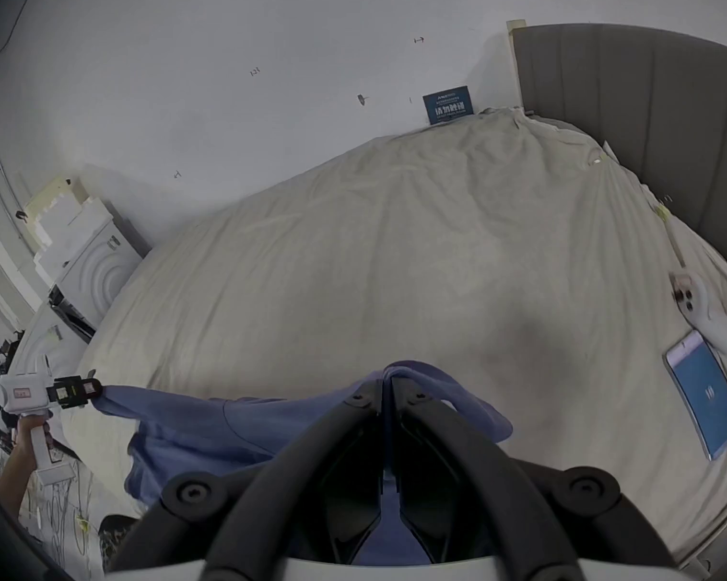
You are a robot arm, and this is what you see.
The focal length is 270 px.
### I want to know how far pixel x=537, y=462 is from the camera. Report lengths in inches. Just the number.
7.6

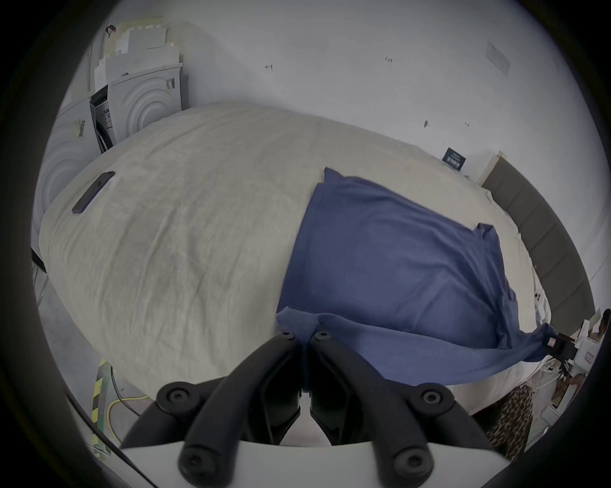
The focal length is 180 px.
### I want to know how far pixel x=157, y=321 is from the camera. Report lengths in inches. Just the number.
6.0

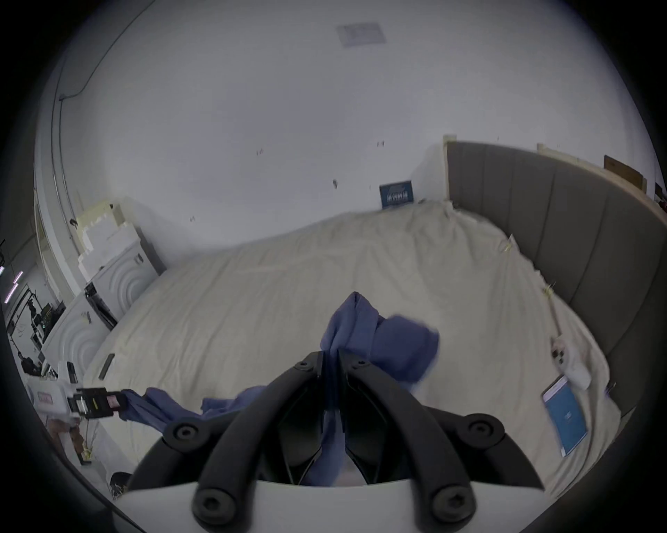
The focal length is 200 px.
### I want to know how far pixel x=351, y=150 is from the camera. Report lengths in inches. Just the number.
34.3

